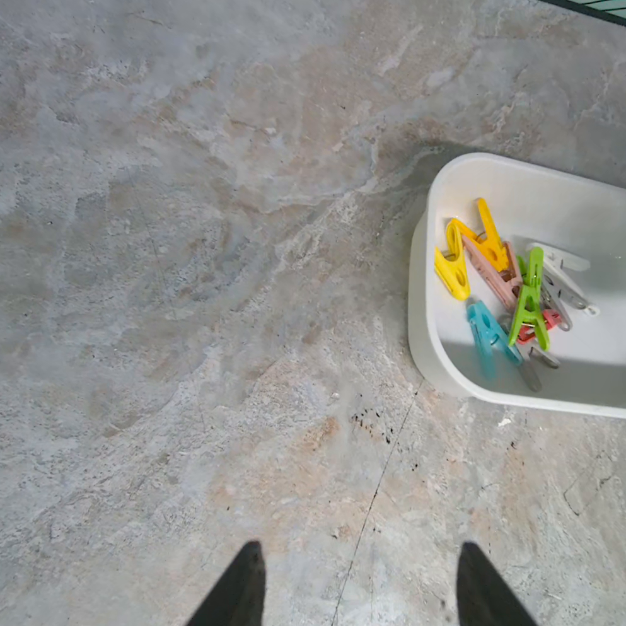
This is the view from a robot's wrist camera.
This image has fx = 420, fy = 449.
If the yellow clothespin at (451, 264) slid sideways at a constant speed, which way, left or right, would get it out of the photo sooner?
Right.
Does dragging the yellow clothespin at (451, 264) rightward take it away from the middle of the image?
Yes.
